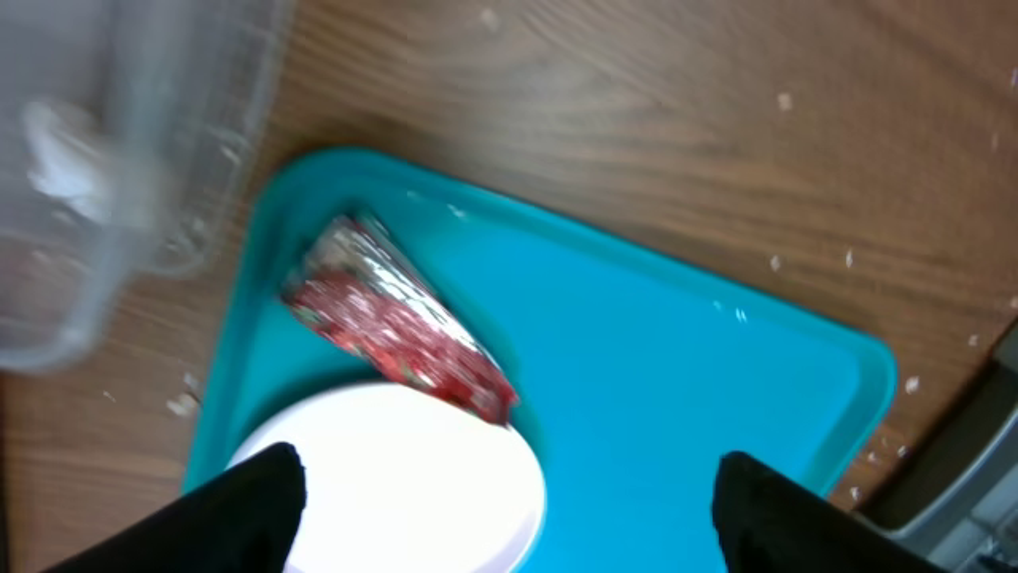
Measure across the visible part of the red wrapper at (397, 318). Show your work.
True size ≈ 13.2 cm
Endpoints: (310, 249), (509, 408)
Size in the image = √((509 - 310)² + (408 - 249)²) = 255 px
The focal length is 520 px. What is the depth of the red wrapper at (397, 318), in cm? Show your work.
Distance = focal length × true size / size in the image = 520 × 13.2 / 255 = 26.9 cm
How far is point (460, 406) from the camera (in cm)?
27.0
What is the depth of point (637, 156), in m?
0.274
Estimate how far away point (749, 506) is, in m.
0.082
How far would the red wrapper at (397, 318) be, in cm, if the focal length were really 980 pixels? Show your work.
Distance = focal length × true size / size in the image = 980 × 13.2 / 255 = 50.7 cm
